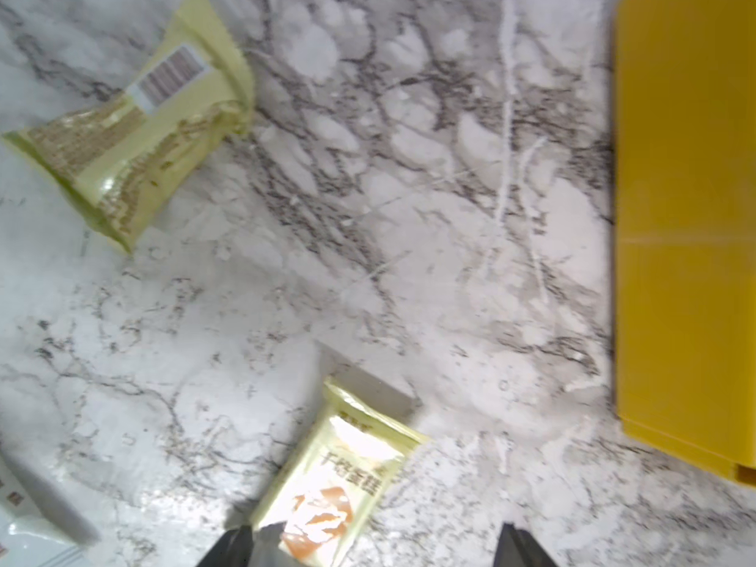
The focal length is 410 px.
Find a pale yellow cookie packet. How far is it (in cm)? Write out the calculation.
Pixel: (118, 153)
Opposite edges: (65, 194), (244, 59)
Size in the image = sqrt((244 - 65)**2 + (194 - 59)**2) = 224 px
Actual size ~ 7.4 cm
Depth = focal length * actual size / size in the image = 410 * 7.4 / 224 = 13.5 cm
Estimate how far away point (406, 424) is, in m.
0.196
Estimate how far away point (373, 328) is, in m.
0.187
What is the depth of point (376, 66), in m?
0.178
